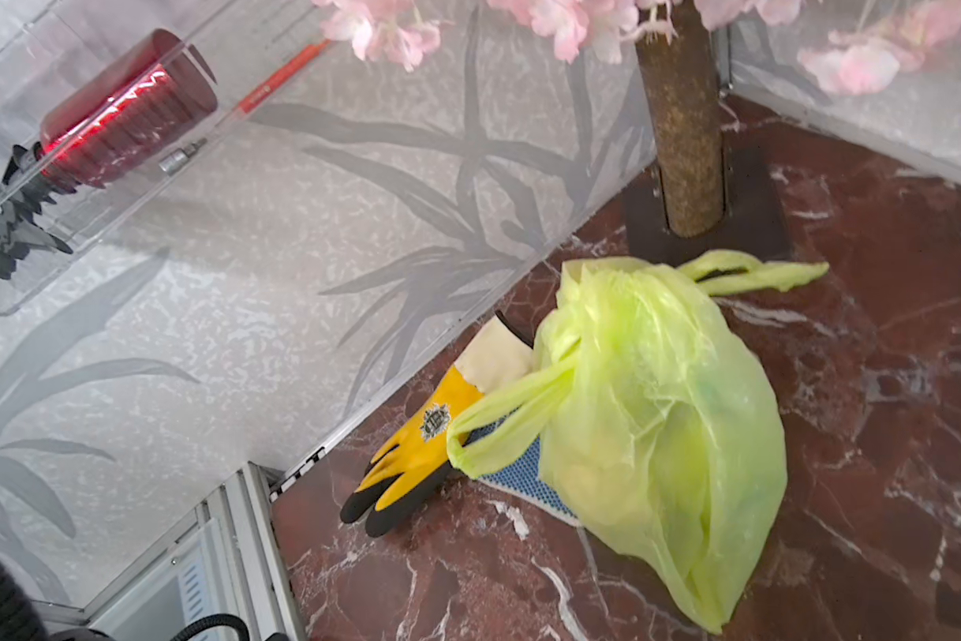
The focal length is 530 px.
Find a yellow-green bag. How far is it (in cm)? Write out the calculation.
Position in the image: (648, 402)
Opposite edges: (555, 309), (784, 459)
Size in the image = sqrt((784 - 555)^2 + (459 - 309)^2) = 274 px
Actual size ≈ 16.8 cm
Depth = focal length * actual size / size in the image = 530 * 16.8 / 274 = 32.5 cm
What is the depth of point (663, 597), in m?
0.413
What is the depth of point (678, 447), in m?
0.350
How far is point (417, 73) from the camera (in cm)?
50.0
